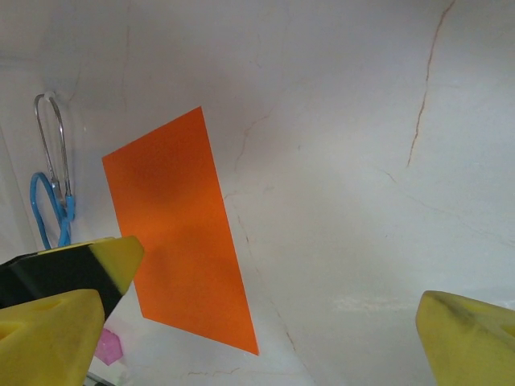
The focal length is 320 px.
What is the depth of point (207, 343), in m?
0.295
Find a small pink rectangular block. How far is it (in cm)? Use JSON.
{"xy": [108, 351], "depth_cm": 44.9}
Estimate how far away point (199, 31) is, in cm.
21.8
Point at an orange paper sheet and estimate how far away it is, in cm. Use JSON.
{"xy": [162, 176], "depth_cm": 28.8}
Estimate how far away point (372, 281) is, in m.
0.169
